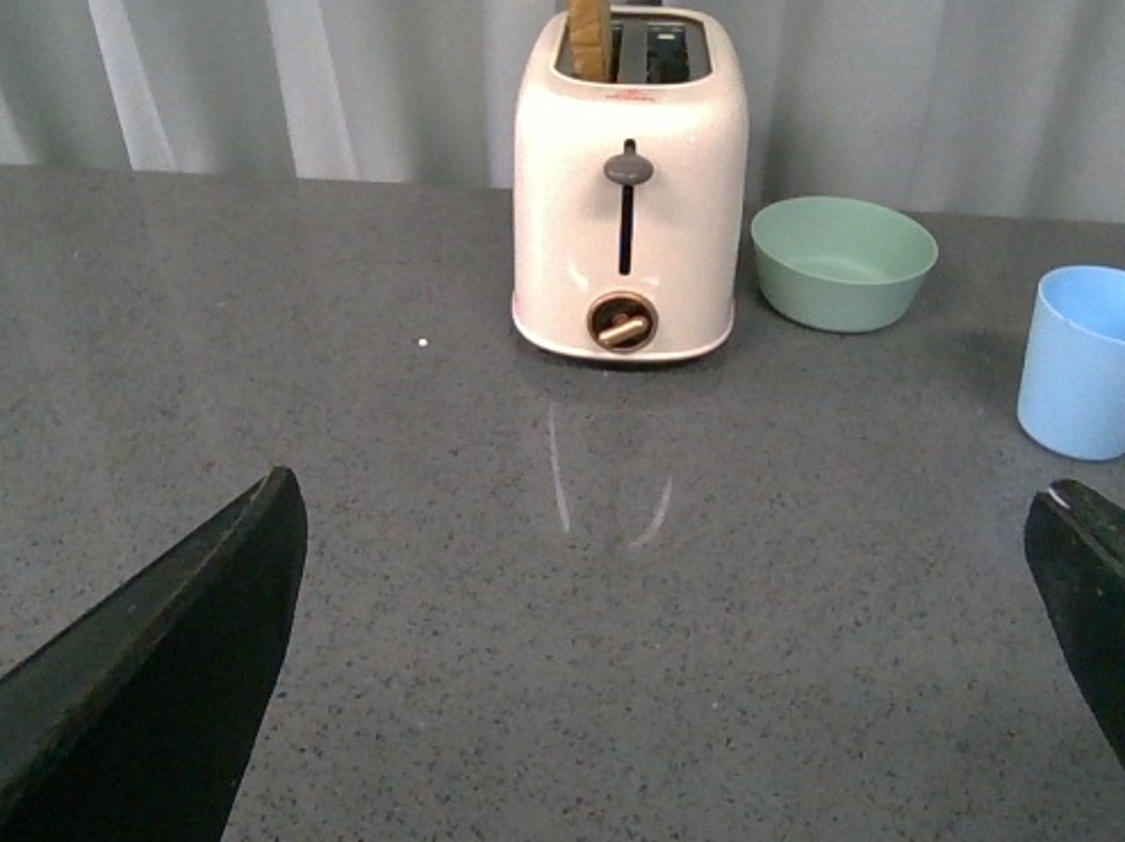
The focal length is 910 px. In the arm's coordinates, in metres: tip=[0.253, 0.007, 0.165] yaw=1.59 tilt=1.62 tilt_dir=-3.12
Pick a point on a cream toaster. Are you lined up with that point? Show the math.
Cream toaster: pixel (629, 190)
Going straight down, the gripper lands: below the image
Offset right in the image ≈ 0.022 m
Offset up in the image ≈ 0.364 m
Image right, in the arm's axes = (cos(yaw), sin(yaw)) = (cos(1.59), sin(1.59)) = (-0.019, 1.000)
Image up, in the arm's axes = (-sin(yaw), cos(yaw)) = (-1.000, -0.019)
Move = offset right × image right + offset up × image up = 0.022 × (-0.019, 1.000) + 0.364 × (-1.000, -0.019) = (-0.364, 0.015) m
Goal = tip + move = (0.253, 0.007) + (-0.364, 0.015) = (-0.111, 0.022) m
Distance to move = √((-0.364)² + 0.015²) = 0.364 m
Lined up (within 0.02 m)? 0.364 ≥ 0.02, so no
